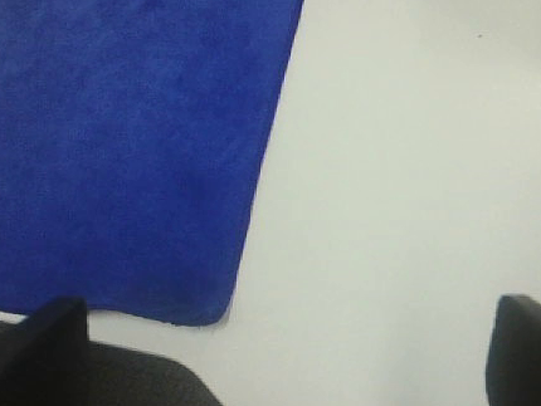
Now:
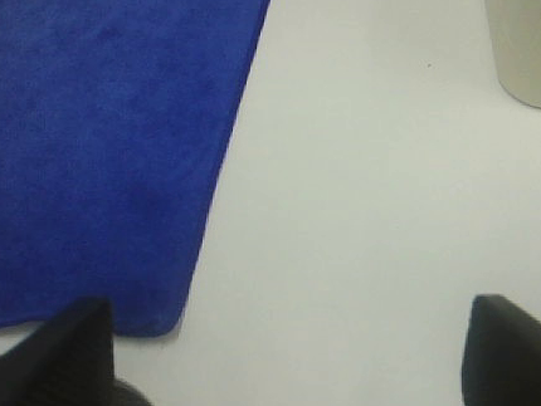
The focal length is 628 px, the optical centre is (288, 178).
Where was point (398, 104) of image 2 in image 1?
[444, 83]
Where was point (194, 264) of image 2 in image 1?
[240, 252]
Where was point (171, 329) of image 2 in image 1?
[221, 317]
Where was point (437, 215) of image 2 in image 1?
[478, 206]
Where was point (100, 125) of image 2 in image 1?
[147, 106]
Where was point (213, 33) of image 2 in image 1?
[256, 1]
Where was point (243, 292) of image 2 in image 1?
[286, 281]
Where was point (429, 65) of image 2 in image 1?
[480, 38]
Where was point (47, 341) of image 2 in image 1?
on the gripper
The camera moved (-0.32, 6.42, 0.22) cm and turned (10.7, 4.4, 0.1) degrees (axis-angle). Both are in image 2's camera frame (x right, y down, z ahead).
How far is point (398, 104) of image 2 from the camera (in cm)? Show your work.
Same point in image 1: (444, 83)
Lens distortion: small
Without the rotation = (444, 83) rotated by (-10.7, -4.4, -0.1) degrees = (392, 201)
Shift in y = 201 - 104 = 97 px
Pixels from centre = 201 - 178 = 23 px
Depth = (focal length * move down - pixels from centre * move ahead) / shift = (628 * 6.42 - 23 * 0.22) / 97 = (4031.76 - 5.06) / 97 = 4026.7 / 97 = 41.5 cm
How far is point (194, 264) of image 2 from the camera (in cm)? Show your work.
Same point in image 1: (240, 252)
Lens distortion: small
Without the rotation = (240, 252) rotated by (-10.7, -4.4, -0.1) degrees = (188, 377)
Shift in y = 377 - 264 = 113 px
Pixels from centre = 377 - 178 = 199 px
Depth = (focal length * move down - pixels from centre * move ahead) / shift = (628 * 6.42 - 199 * 0.22) / 113 = (4031.76 - 43.78) / 113 = 3987.98 / 113 = 35.3 cm
